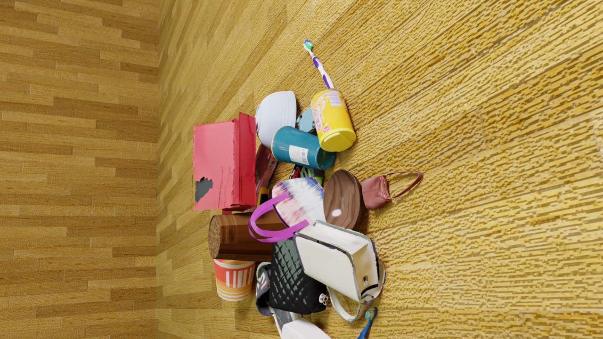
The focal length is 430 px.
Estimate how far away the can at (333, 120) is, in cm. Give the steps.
Endpoints: (321, 91), (341, 151)
Physical span ≈ 11.8 cm
Apparent span = √((341 − 321)² + (151 − 91)²) = 63 px
Distance = focal length × physical span ÷ apparent span = 430 × 11.8 ÷ 63 = 80.5 cm
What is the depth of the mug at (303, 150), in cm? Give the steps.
Endpoints: (272, 141), (335, 155)
Physical span ≈ 13.2 cm
Apparent span = √((335 − 272)² + (155 − 141)²) = 65 px
Distance = focal length × physical span ÷ apparent span = 430 × 13.2 ÷ 65 = 87.3 cm
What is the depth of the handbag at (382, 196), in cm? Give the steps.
Endpoints: (361, 191), (423, 176)
Physical span ≈ 9.9 cm
Apparent span = √((423 − 361)² + (191 − 176)²) = 64 px
Distance = focal length × physical span ÷ apparent span = 430 × 9.9 ÷ 64 = 66.5 cm
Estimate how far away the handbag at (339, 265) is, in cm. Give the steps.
Endpoints: (308, 225), (371, 301)
Physical span ≈ 17.0 cm
Apparent span = √((371 − 308)² + (301 − 225)²) = 99 px
Distance = focal length × physical span ÷ apparent span = 430 × 17.0 ÷ 99 = 73.8 cm
